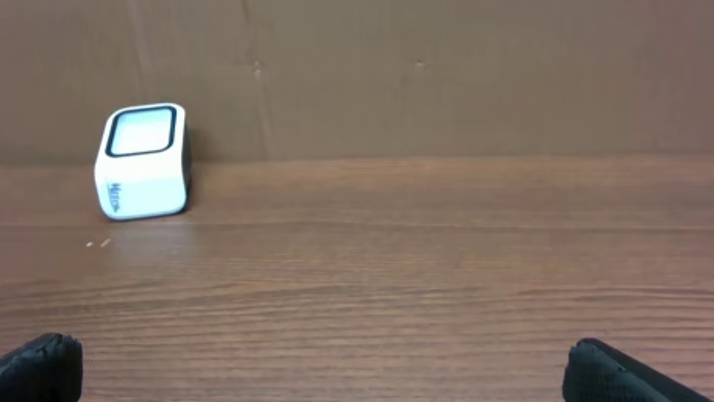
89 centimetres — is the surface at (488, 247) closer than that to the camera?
yes
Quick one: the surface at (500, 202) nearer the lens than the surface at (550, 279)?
no
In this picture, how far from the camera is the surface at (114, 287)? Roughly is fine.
42 centimetres
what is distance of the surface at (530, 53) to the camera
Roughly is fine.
56 centimetres
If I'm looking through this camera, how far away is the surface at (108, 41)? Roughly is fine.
59 centimetres
